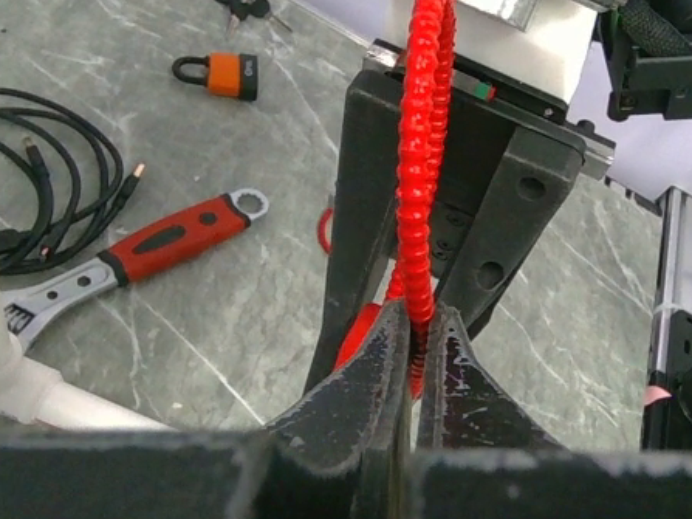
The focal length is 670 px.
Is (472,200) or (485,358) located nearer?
(472,200)

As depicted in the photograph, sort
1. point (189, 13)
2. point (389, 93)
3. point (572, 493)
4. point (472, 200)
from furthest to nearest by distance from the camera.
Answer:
point (189, 13), point (472, 200), point (389, 93), point (572, 493)

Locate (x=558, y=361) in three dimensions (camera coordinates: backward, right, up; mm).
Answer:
(-570, 187, -90)

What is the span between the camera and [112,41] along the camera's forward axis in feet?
2.027

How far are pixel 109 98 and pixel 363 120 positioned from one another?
17.74 inches

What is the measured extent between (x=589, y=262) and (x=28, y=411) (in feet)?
1.609

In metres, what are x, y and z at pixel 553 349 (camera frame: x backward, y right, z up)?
(-0.576, 0.184, -0.080)

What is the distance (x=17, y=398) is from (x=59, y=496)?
416mm

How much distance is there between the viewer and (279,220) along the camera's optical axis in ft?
1.856

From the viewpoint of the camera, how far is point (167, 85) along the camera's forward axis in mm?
609

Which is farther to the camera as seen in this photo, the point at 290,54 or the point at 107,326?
the point at 290,54

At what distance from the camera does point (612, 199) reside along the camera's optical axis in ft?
2.343

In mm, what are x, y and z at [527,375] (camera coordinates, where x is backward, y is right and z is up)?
(-553, 154, -98)

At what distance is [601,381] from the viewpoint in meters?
0.571

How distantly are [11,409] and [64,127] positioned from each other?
236mm

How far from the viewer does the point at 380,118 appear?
0.186m

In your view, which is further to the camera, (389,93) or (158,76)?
(158,76)

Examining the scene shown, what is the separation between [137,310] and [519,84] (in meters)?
0.368

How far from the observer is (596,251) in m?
0.660

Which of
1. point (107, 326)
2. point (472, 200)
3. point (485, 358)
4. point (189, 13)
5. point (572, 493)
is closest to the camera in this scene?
point (572, 493)

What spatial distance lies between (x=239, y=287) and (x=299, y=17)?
340 millimetres

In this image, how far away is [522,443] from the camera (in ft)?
0.239

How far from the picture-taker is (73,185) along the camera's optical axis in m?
0.506
